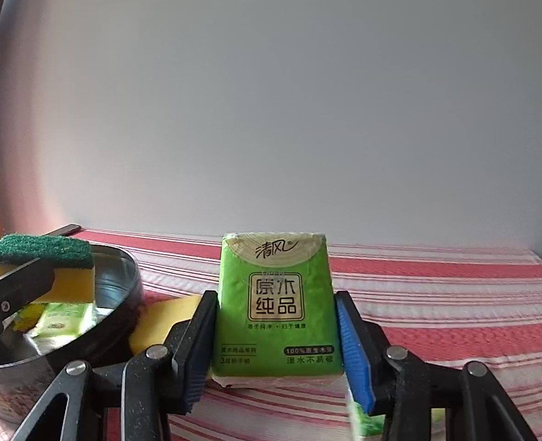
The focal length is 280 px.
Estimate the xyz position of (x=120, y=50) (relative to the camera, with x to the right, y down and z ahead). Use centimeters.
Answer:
(-32.5, -36.5, 46.2)

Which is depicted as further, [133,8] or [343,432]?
[133,8]

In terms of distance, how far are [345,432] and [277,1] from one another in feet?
1.773

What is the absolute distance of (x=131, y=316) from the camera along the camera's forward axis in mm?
197

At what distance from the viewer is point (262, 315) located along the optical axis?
10.4cm

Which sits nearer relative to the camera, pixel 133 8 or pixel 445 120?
pixel 445 120

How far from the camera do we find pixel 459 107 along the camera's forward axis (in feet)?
1.104

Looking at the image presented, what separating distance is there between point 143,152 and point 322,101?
0.360 m

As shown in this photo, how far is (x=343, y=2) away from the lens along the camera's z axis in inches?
13.02

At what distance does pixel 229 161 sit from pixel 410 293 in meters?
0.349

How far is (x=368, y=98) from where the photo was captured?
1.234ft

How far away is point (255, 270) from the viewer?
11.6 cm

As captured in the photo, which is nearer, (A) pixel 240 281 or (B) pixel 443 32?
(A) pixel 240 281

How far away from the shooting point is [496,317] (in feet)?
0.716

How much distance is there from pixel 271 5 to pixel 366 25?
0.508 ft

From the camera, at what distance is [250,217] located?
493mm

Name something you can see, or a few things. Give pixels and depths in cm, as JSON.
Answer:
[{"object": "small tissue pack", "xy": [366, 426], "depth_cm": 12.8}, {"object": "striped cloth", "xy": [456, 322], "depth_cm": 22.9}, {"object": "green tissue pack", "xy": [276, 303], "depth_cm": 10.7}]

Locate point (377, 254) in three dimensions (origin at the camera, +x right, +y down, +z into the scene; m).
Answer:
(0.160, 0.052, 0.403)
